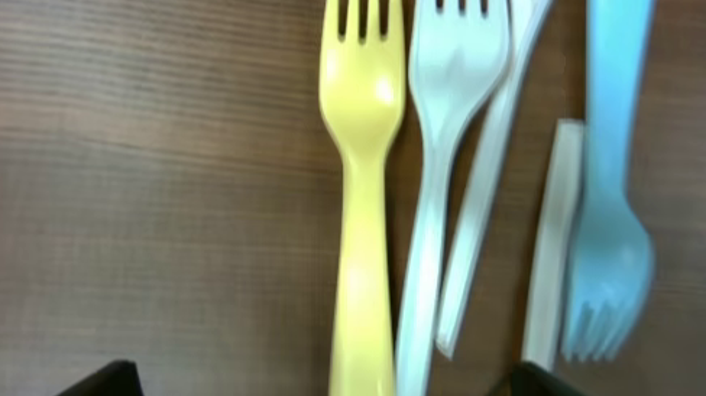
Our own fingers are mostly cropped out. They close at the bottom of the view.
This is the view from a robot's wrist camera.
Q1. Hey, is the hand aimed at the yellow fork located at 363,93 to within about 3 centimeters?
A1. no

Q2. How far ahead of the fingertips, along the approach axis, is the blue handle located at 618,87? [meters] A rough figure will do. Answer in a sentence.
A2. To be level with the blue handle located at 618,87, the gripper must still advance 0.08 meters.

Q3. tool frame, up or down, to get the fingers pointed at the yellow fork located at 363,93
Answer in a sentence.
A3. In the gripper's frame, the vertical direction toward the yellow fork located at 363,93 is up.

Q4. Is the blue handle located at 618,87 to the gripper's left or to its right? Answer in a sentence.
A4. The side of the gripper that the blue handle located at 618,87 is on is the right.

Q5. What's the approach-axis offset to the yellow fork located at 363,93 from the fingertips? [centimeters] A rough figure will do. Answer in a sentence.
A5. The yellow fork located at 363,93 lies ahead of the gripper tips, along the gripper axis, by 7 centimeters.

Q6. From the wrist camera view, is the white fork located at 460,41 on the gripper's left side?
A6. no

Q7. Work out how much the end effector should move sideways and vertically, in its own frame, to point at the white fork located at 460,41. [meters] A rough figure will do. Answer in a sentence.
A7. Aligning the claw with the white fork located at 460,41 in the gripper's own frame takes 0.04 meters to the right and 0.06 meters up.

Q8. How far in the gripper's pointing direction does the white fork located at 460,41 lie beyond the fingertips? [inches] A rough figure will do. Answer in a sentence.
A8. Projected onto the approach axis, the distance from the fingertips to the white fork located at 460,41 comes to 3 inches.

